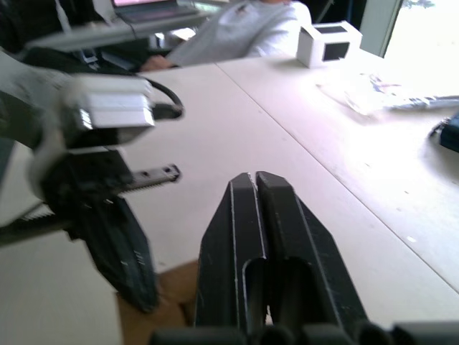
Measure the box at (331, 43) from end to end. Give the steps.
True size: about 13.9 cm
Endpoints: (298, 48), (360, 40)
Size in pixels = sqrt((360 - 298)^2 + (48 - 40)^2) = 63 px
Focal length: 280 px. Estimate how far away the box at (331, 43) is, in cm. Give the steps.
Distance = focal length * true size / size in pixels = 280 * 13.9 / 63 = 61.8 cm
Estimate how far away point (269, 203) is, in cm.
7.3
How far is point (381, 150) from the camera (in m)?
0.388
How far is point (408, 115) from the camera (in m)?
0.465
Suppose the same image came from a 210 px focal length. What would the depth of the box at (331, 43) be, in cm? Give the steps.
Distance = focal length * true size / size in pixels = 210 * 13.9 / 63 = 46.3 cm
